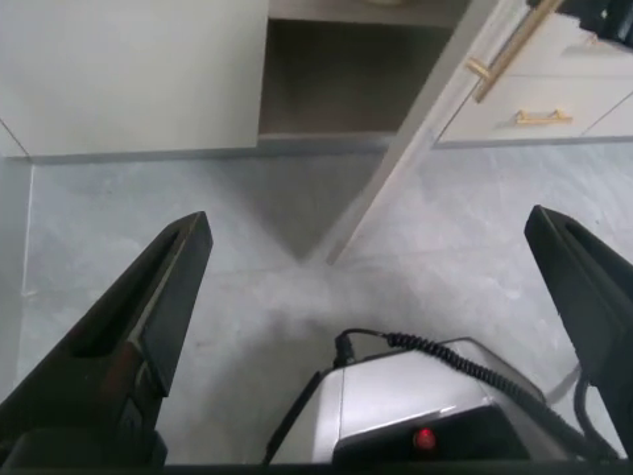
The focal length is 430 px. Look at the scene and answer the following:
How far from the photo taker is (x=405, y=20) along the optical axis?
0.638m

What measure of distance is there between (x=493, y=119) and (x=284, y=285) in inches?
23.53

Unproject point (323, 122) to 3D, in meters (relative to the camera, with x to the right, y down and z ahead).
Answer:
(0.014, -0.231, 0.870)

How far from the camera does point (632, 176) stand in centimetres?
121.7

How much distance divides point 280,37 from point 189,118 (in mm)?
318

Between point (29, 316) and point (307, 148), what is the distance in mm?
619

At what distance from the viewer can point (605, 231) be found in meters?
1.115

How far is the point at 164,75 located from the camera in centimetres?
65.2

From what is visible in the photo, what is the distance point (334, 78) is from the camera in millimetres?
915

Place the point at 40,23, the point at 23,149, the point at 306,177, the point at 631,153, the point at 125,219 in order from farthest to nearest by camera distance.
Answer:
1. the point at 631,153
2. the point at 306,177
3. the point at 125,219
4. the point at 23,149
5. the point at 40,23

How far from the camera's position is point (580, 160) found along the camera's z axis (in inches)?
47.27

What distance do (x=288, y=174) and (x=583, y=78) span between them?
2.175 ft

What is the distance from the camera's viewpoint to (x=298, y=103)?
87.5 centimetres

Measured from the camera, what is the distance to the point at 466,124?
96.4 centimetres

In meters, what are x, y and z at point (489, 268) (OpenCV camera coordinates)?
(0.405, 0.073, 0.989)

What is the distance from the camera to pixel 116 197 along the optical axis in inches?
34.67

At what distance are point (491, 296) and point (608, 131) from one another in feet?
1.932

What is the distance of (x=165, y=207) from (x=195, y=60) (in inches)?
13.78

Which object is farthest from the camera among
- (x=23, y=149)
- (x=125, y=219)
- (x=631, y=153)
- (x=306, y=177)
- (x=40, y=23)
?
(x=631, y=153)

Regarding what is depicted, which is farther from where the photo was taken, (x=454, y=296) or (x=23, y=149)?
(x=454, y=296)

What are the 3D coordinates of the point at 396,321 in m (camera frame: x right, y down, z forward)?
(0.166, 0.175, 0.895)

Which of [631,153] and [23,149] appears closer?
[23,149]

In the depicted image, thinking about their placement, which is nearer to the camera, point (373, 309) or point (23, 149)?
point (23, 149)
